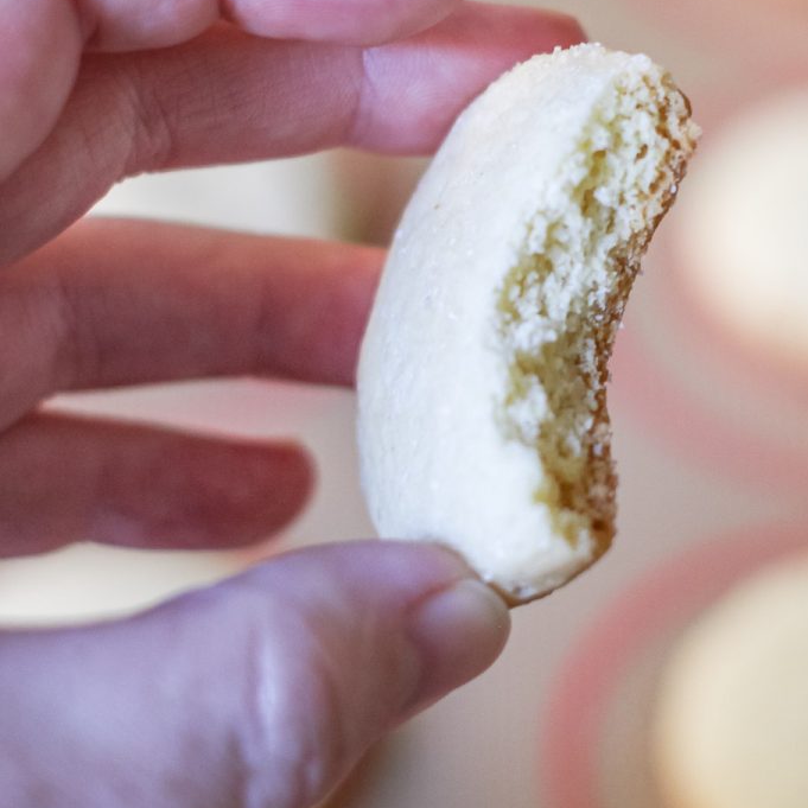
The distance between the lens and the cookie at (516, 313) is twenty-one centimetres.
